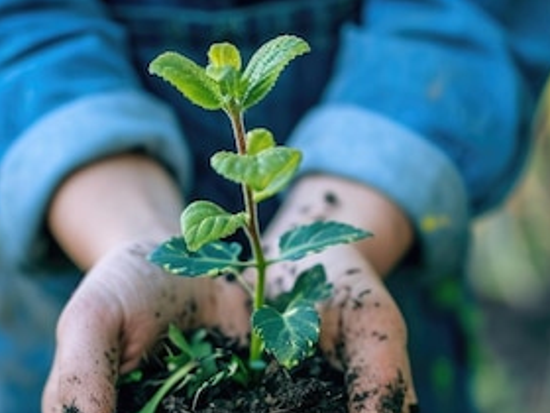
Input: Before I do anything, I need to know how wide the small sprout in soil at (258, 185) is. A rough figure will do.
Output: Approximately 9 centimetres.
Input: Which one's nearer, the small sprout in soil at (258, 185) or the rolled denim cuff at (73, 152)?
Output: That would be the small sprout in soil.
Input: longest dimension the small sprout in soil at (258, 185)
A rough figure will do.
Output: It's about 14 centimetres long.
